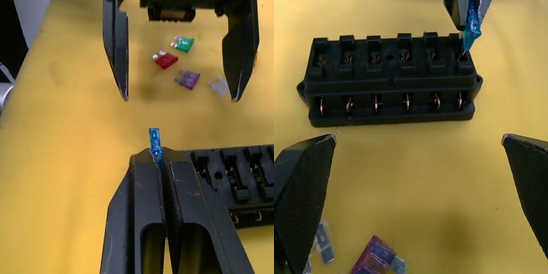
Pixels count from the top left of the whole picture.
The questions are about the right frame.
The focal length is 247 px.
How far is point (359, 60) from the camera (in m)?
0.14
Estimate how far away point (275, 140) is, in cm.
13.7
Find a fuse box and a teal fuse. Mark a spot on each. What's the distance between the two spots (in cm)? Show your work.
Fuse box: pixel (390, 80), depth: about 12.9 cm
Teal fuse: pixel (470, 32), depth: about 11.0 cm
Difference across the image: about 4.1 cm
Depth difference = 12.9 - 11.0 = 1.9 cm
Straight-line distance = sqrt(difference across the image^2 + depth difference^2) = sqrt(4.1^2 + 1.9^2) = 4.5 cm
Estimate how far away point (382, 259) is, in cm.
10.3
